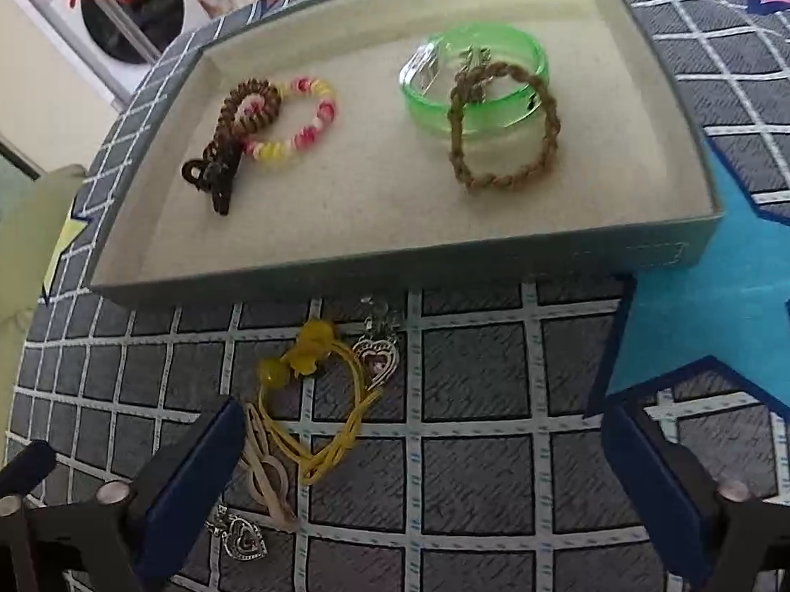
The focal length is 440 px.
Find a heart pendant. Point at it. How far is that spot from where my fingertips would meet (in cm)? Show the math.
Where the fingertips would meet: at (425, 397), depth ≈ 12.9 cm
Heart pendant: at (376, 355), depth ≈ 15.8 cm
Ahead = object depth − fingertip depth = 15.8 − 12.9 = 2.9 cm
Right of the fingertips ≈ -1.8 cm
Down from the fingertips ≈ -0.8 cm
Total distance = √(ahead² + right² + down²) = √(2.9² + (-1.8)² + (-0.8)²) = 3.5 cm
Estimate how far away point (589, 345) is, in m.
0.140
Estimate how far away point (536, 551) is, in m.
0.115
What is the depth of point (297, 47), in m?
0.270
